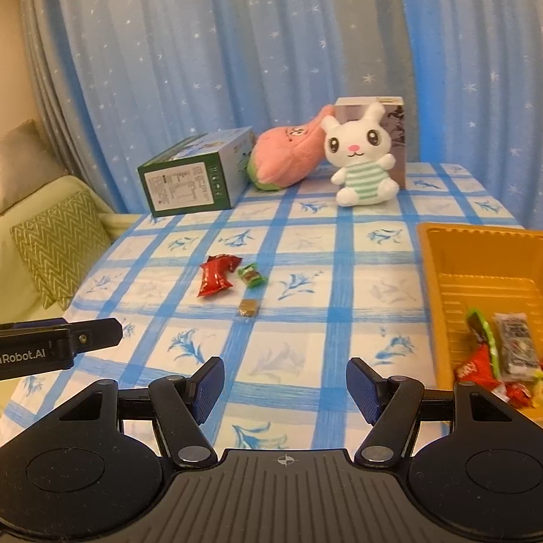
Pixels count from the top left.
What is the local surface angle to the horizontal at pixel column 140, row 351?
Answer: about 0 deg
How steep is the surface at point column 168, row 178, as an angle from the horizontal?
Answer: about 85 deg
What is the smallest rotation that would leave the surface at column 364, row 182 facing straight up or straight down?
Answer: about 72 deg
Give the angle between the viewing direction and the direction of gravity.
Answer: about 53 deg
